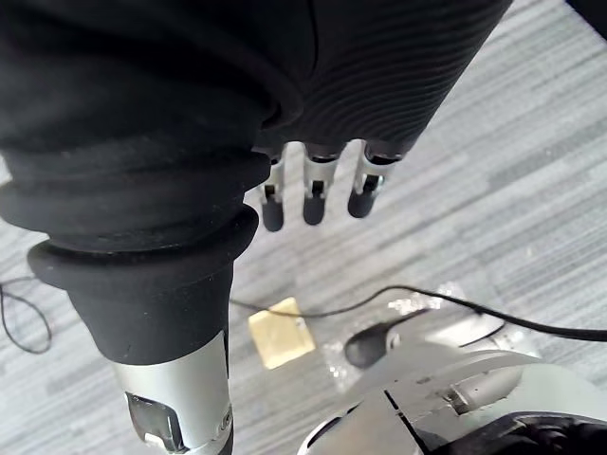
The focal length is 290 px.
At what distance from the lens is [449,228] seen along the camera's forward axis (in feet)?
1.90

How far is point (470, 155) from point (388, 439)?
1.962 feet

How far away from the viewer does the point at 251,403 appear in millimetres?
569

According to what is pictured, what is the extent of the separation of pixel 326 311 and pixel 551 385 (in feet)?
1.35

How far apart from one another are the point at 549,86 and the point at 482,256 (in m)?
0.39

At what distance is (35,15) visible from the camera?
34 mm

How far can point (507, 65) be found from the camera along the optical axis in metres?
0.61

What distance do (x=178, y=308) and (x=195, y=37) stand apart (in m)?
0.06

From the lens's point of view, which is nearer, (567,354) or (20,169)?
(20,169)

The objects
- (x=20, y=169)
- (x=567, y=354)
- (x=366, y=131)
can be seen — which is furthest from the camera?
(x=567, y=354)

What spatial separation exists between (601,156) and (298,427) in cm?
79.8

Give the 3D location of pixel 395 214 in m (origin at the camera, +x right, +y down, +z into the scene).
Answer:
(0.205, -0.050, 0.589)

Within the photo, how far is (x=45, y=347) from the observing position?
0.66 m

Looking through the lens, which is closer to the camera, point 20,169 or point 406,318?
point 20,169

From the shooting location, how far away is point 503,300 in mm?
546

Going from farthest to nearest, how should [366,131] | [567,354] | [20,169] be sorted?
[567,354] > [366,131] > [20,169]

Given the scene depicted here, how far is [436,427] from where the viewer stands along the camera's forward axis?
0.17 metres

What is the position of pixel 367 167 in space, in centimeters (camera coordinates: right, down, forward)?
(2.9, -3.0, 11.9)

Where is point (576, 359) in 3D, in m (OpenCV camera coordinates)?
(0.516, 0.223, 0.519)

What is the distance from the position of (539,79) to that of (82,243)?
33.15 inches

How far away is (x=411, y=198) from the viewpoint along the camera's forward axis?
59.4 cm

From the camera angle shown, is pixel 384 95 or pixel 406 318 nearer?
pixel 384 95

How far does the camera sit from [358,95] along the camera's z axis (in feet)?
0.20
